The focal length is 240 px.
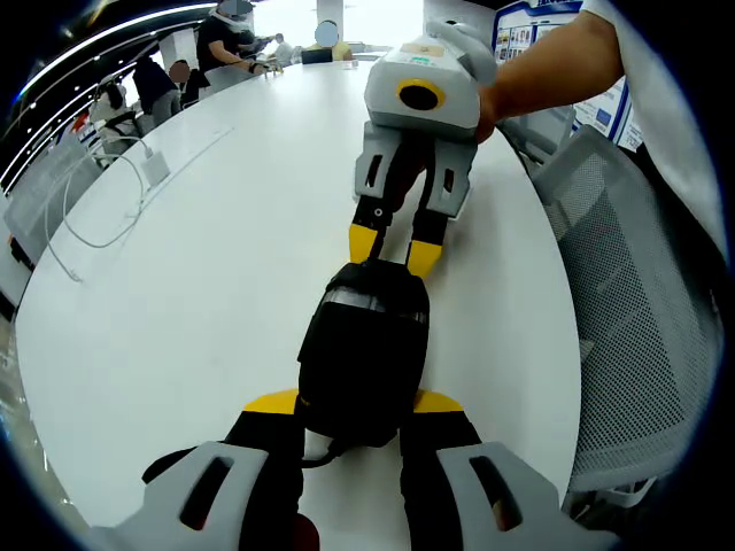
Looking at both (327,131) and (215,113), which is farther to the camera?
(215,113)

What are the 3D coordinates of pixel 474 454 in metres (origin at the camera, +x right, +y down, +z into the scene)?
(0.035, 0.053, 0.054)

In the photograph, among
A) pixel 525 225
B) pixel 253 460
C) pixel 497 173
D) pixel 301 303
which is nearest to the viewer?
pixel 253 460

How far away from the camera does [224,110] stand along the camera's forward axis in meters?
0.521

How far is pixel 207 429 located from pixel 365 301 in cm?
15.5

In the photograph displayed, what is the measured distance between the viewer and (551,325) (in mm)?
173

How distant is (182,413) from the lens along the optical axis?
125mm

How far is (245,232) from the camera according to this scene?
22.3 centimetres

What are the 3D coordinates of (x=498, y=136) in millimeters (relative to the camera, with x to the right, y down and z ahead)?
(309, -325, 414)

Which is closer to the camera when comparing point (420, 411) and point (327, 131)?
point (420, 411)

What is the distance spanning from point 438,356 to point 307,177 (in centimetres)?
24.5

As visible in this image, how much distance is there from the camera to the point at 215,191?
266 mm

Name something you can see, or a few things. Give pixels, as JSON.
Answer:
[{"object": "grey mesh chair", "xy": [643, 287]}]

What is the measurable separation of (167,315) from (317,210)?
0.183 meters

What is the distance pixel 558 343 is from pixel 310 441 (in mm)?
220

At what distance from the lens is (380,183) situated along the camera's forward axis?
0.543ft

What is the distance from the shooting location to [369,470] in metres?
0.116

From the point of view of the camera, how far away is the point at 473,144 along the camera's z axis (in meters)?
0.146
